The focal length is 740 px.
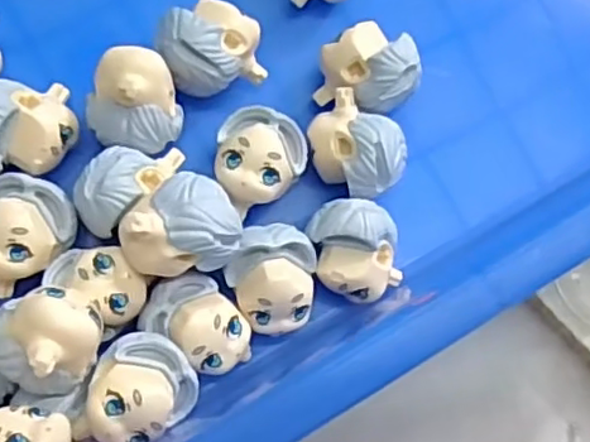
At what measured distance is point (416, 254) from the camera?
0.704 feet

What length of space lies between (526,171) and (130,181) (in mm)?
118

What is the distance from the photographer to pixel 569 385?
0.219 meters

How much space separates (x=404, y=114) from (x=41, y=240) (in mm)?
111

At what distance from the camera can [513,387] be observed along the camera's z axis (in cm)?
21.7

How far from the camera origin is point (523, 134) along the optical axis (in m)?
0.229

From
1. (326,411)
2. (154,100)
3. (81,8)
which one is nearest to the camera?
(326,411)

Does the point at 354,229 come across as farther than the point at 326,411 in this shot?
Yes

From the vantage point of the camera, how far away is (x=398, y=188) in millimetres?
222

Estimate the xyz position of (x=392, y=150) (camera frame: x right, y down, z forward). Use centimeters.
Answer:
(2.6, -1.8, 20.0)

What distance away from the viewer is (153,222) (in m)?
0.173

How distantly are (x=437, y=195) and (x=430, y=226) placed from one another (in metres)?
0.010

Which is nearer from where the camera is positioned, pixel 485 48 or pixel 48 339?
pixel 48 339

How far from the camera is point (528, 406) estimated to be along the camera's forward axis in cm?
21.7

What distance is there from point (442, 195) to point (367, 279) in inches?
1.70

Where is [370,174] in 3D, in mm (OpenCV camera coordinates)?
(20, -12, 198)

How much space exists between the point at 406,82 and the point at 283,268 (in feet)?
0.201

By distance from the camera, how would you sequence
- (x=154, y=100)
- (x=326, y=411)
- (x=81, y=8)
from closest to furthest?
(x=326, y=411) < (x=154, y=100) < (x=81, y=8)

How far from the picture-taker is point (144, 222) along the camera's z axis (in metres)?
0.172

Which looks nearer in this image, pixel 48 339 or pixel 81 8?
pixel 48 339

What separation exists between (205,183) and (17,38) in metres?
0.075

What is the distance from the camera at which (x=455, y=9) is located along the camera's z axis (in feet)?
0.762

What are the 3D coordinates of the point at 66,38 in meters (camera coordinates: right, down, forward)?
(-0.064, -0.050, 0.215)
